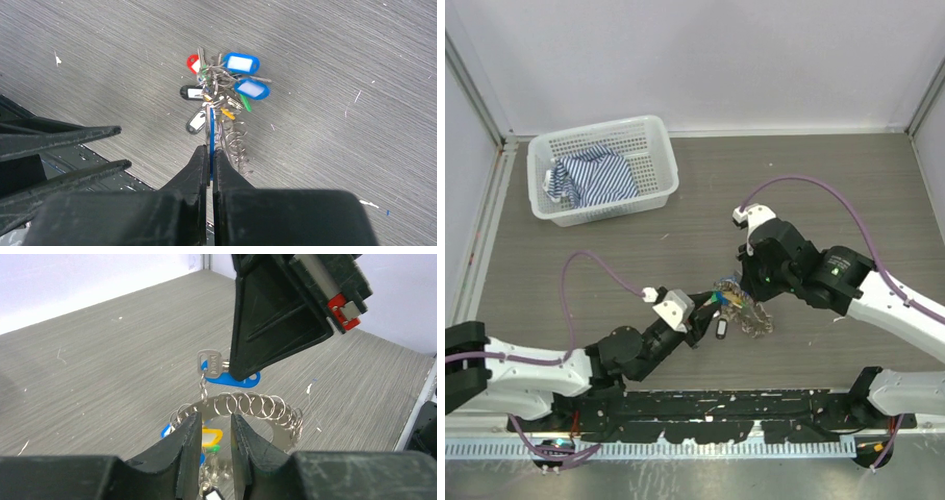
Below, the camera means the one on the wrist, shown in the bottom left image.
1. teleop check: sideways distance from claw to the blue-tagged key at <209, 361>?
left: 0.006 meters
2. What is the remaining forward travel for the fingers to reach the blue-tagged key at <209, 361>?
0.057 meters
